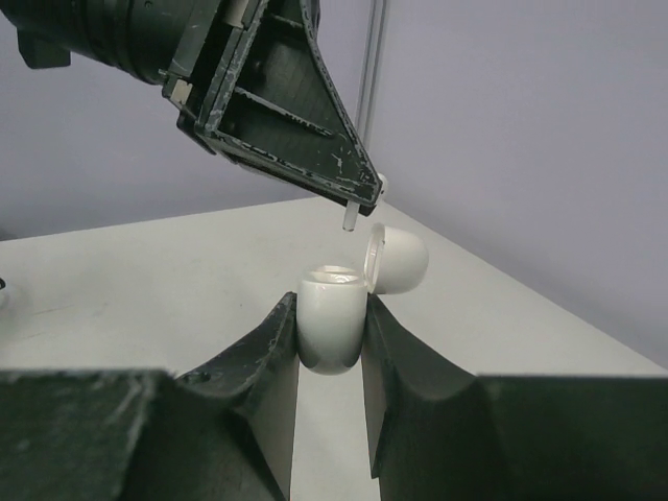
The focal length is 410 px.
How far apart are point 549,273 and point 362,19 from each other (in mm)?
618

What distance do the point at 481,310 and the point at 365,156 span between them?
45.4 cm

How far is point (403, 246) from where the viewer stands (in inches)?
4.72

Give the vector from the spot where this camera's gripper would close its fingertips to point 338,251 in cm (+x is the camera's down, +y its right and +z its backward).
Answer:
(-2.2, 0.7, -53.6)

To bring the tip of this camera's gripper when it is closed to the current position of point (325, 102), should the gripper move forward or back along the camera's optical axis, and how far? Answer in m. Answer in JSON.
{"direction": "forward", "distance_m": 0.039}

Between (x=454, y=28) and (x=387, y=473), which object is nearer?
(x=387, y=473)

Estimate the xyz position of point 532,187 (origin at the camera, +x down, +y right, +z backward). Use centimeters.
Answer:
(-10.5, 31.2, -63.9)

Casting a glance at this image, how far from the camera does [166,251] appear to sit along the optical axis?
0.62m

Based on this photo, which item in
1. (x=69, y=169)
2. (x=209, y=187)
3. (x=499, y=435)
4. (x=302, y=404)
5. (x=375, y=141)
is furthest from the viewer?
(x=375, y=141)

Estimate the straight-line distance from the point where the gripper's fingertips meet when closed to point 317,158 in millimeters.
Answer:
74

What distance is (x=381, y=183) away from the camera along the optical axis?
0.19 metres

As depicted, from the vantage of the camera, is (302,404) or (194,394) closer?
(194,394)

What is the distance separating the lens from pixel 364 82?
897 millimetres

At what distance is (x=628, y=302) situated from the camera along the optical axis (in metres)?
0.55

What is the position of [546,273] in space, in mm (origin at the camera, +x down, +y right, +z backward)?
(33, 337, -645)

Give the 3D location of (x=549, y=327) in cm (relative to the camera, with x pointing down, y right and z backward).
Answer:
(10.3, 29.9, -56.4)

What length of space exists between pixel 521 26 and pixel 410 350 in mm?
681

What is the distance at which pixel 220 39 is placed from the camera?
0.18 m

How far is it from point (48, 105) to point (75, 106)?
3.6cm

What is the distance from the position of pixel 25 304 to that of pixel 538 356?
630mm

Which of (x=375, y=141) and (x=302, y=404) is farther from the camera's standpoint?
(x=375, y=141)

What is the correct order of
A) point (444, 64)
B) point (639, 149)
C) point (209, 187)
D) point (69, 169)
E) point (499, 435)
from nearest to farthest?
point (499, 435)
point (639, 149)
point (69, 169)
point (444, 64)
point (209, 187)

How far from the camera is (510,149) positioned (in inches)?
25.88

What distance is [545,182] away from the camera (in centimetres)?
62.0

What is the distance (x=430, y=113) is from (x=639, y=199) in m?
0.39

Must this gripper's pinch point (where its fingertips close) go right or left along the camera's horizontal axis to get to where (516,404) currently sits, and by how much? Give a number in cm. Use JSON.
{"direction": "right", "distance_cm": 1.6}

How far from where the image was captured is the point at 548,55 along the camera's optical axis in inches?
22.89
